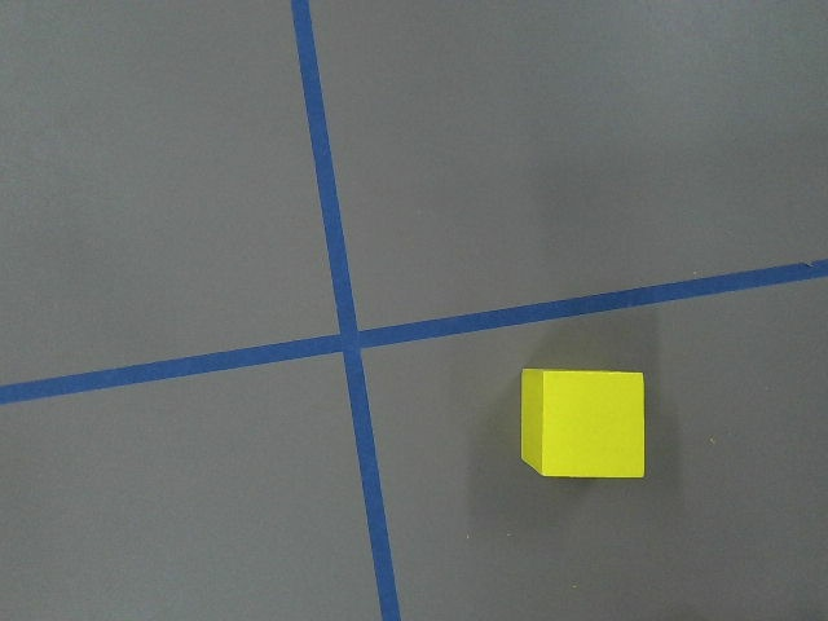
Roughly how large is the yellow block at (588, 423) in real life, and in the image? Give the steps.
Real size ≈ 6.2 cm
Endpoints: (522, 423), (643, 423)
Size in pixels = 643 - 522 = 121 px
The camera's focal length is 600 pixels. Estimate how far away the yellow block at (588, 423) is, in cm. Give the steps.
Depth = focal length * real size / size in pixels = 600 * 6.2 / 121 = 30.7 cm
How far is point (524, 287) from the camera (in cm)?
33.9
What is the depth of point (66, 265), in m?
0.330
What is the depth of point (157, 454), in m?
0.328
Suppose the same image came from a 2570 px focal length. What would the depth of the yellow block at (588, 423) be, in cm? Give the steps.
Depth = focal length * real size / size in pixels = 2570 * 6.2 / 121 = 131.7 cm
